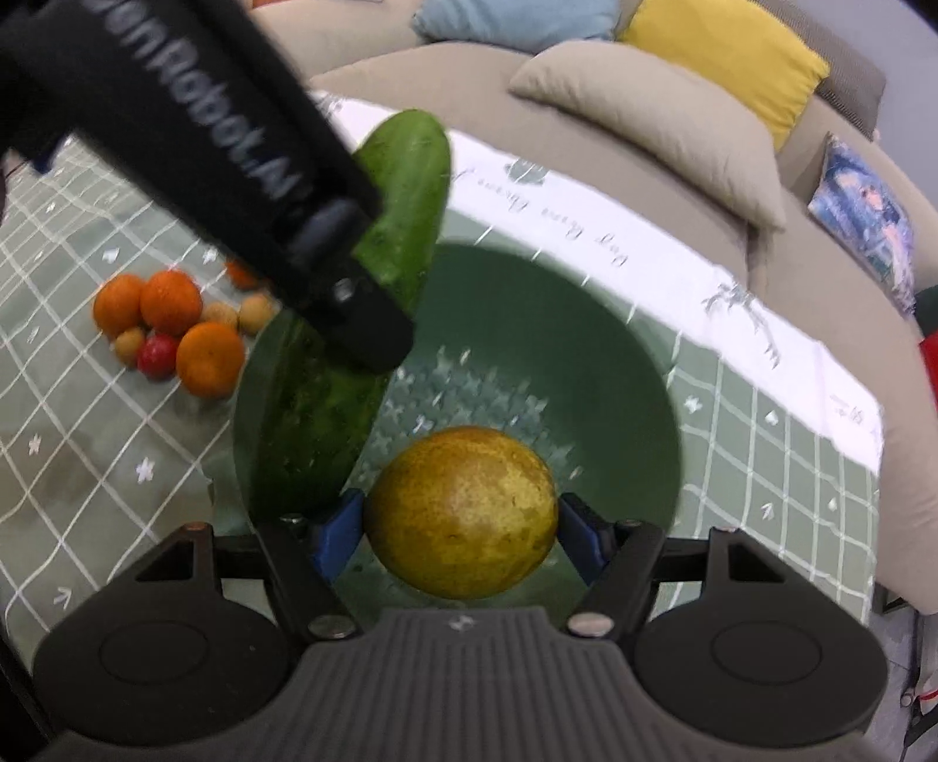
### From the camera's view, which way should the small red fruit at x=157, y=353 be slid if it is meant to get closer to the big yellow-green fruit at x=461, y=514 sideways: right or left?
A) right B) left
A) right

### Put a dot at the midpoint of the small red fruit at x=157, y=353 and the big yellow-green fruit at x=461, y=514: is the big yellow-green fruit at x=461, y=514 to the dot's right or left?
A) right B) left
A) right

